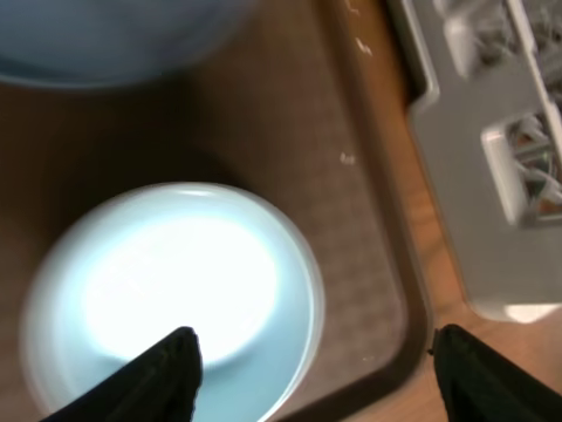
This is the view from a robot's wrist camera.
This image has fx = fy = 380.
the spot at pixel (319, 249) z-depth (inches): 9.6
depth order the spot at pixel (440, 189) vs the spot at pixel (235, 245) - farther: spot at pixel (440, 189)
nearer the camera, the spot at pixel (472, 405) or the spot at pixel (425, 280): spot at pixel (472, 405)
which nearer the spot at pixel (112, 333) or the spot at pixel (464, 167): spot at pixel (112, 333)
